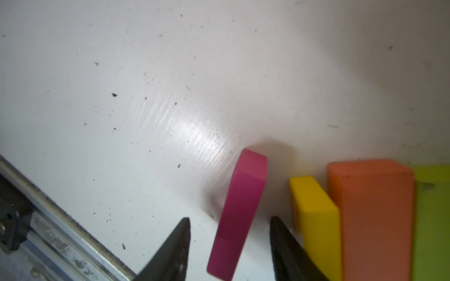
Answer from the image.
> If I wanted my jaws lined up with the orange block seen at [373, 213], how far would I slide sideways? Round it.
0.07 metres to the right.
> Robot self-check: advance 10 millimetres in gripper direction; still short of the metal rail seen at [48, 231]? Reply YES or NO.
YES
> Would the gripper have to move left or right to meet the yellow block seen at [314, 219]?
Hmm, right.
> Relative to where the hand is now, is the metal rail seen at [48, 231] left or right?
I'd say left.
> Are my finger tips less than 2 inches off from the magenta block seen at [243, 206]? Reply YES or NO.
YES
